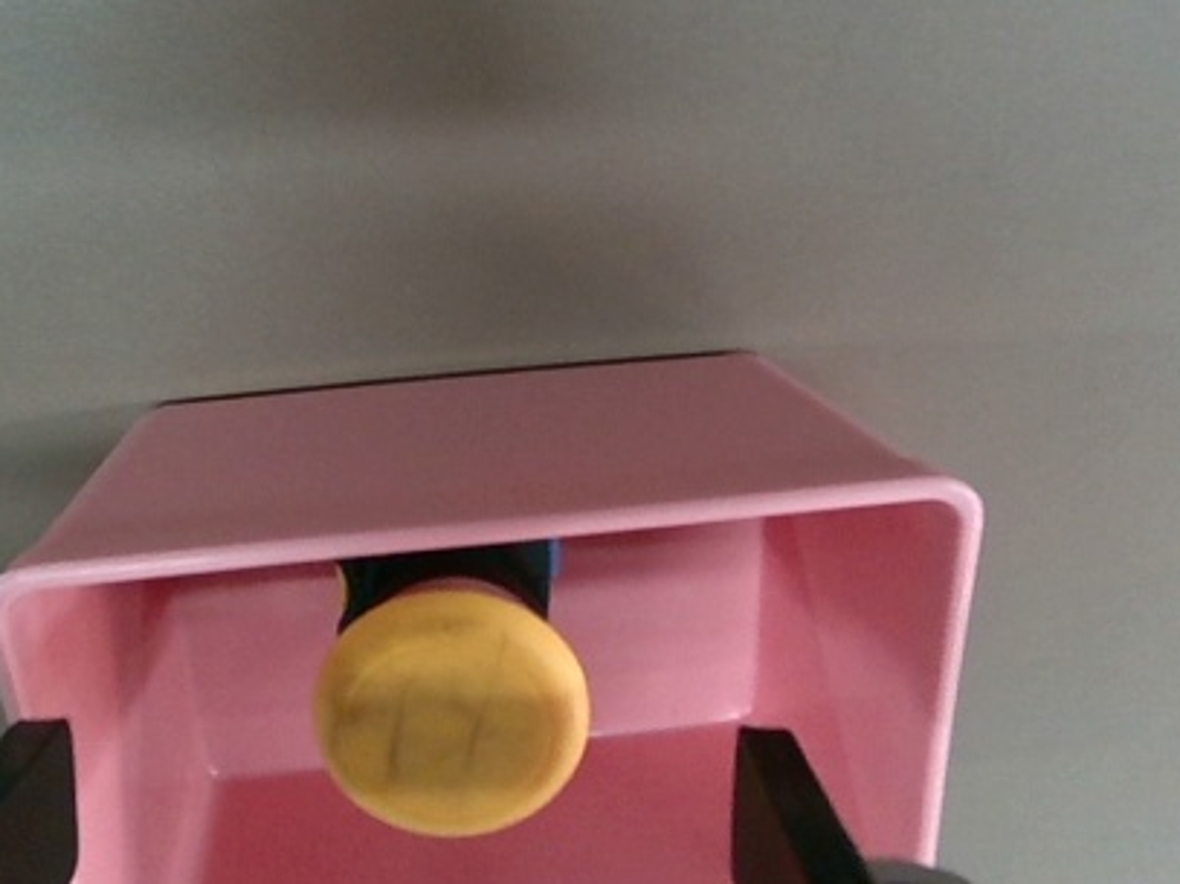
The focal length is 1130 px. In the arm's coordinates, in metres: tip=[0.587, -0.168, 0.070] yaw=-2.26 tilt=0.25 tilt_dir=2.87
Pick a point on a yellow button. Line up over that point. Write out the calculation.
Yellow button: pixel (453, 702)
Going straight down, the gripper lands at: (414, 754)
Gap right in the image ≈ 0.006 m
Gap up in the image ≈ 0.015 m
Image right, in the arm's axes = (cos(yaw), sin(yaw)) = (cos(-2.26), sin(-2.26)) = (-0.636, -0.772)
Image up, in the arm's axes = (-sin(yaw), cos(yaw)) = (0.772, -0.636)
Move = gap right × image right + gap up × image up = 0.006 × (-0.636, -0.772) + 0.015 × (0.772, -0.636) = (0.008, -0.014) m
Target = tip + move = (0.587, -0.168) + (0.008, -0.014) = (0.595, -0.182) m
Length of the move = √(0.008² + (-0.014)²) = 0.016 m
Already lined up (within 0.02 m)? 0.016 < 0.02, so yes
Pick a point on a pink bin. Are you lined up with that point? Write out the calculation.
Pink bin: pixel (766, 566)
Going straight down, the gripper lands at: (414, 754)
Gap right in the image ≈ 0.080 m
Gap up in the image ≈ -0.017 m (measured in the arm's xy plane; from this camera angle, the point appears above the landing spot)
Image right, in the arm's axes = (cos(yaw), sin(yaw)) = (cos(-2.26), sin(-2.26)) = (-0.636, -0.772)
Image up, in the arm's axes = (-sin(yaw), cos(yaw)) = (0.772, -0.636)
Move = gap right × image right + gap up × image up = 0.080 × (-0.636, -0.772) + (-0.017) × (0.772, -0.636) = (-0.064, -0.051) m
Target = tip + move = (0.587, -0.168) + (-0.064, -0.051) = (0.523, -0.219) m
Length of the move = √((-0.064)² + (-0.051)²) = 0.082 m
Lined up (within 0.02 m)? 0.082 ≥ 0.02, so no
